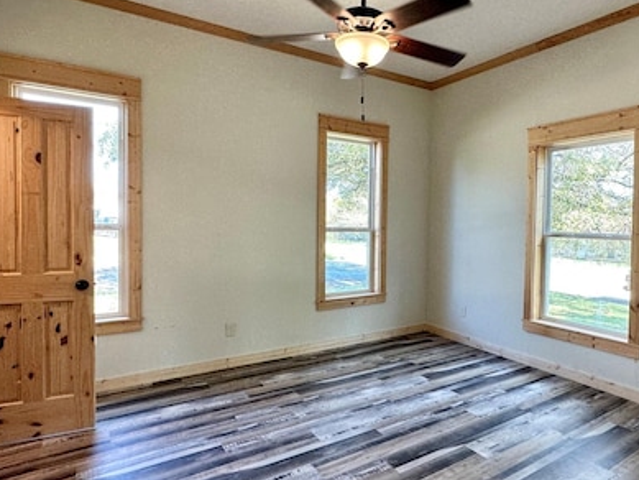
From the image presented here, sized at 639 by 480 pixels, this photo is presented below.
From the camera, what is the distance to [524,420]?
289 centimetres

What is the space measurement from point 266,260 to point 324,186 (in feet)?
3.15

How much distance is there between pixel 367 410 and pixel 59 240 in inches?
91.9

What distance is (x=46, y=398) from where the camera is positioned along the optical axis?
3.16m

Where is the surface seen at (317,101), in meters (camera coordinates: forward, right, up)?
(4.55, 0.03, 1.42)

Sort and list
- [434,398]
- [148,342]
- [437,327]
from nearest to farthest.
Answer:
[434,398] < [148,342] < [437,327]

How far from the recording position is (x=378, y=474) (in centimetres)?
240

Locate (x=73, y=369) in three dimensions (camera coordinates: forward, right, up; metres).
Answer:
(3.20, -1.55, -0.84)

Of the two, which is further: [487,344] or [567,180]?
[487,344]

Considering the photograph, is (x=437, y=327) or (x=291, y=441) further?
(x=437, y=327)

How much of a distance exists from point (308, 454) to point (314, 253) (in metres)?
2.26

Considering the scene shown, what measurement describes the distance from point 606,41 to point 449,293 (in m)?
2.99

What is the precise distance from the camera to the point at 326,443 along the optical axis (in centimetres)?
278

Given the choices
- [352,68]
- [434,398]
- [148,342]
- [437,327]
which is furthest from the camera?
[437,327]

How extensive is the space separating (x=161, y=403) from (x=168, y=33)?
2.96m

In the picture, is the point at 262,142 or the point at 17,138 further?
the point at 262,142

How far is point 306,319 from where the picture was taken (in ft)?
15.2

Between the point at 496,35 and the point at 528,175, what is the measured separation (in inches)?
51.4

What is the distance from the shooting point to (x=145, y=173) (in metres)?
3.89

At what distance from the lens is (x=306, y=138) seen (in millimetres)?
4520

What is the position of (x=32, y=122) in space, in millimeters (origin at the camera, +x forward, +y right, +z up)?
(3074, -1718, 728)

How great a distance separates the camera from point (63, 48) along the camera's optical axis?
3643 mm

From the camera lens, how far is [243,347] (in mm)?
4350
